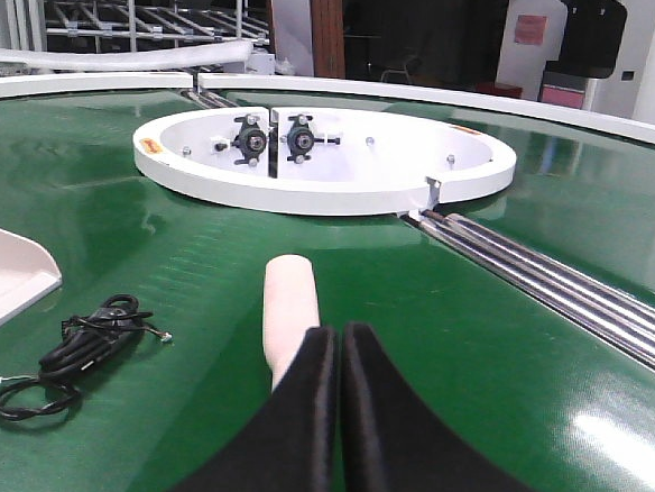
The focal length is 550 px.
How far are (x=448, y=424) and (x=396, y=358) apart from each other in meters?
0.076

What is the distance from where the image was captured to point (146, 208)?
0.692m

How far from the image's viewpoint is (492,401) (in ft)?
1.300

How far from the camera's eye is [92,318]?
1.371ft

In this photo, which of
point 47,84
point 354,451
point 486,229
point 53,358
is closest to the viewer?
point 354,451

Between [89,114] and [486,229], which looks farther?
[89,114]

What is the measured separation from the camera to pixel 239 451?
74mm

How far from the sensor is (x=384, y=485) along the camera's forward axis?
6.5cm

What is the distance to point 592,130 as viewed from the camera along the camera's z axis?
140.4 centimetres

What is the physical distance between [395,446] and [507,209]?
761 mm

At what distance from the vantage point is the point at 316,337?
117 millimetres

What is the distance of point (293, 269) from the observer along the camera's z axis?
0.440 meters

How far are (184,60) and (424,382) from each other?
1859mm

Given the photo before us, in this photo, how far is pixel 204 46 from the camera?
6.761 feet

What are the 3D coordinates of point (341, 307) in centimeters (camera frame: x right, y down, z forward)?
(1.3, 5.5, 50.6)

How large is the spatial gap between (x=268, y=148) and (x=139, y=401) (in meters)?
0.858

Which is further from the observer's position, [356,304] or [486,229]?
[486,229]

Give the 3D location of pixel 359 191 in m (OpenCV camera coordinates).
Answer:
(0.040, -0.068, 0.697)

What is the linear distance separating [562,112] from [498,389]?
1.298 metres

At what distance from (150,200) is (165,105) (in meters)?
0.706

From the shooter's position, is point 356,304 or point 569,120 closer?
point 356,304

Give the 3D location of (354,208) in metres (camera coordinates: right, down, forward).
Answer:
(0.035, -0.047, 0.702)

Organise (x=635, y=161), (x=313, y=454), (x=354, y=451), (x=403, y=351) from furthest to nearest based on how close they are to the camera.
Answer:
(x=635, y=161) → (x=403, y=351) → (x=354, y=451) → (x=313, y=454)
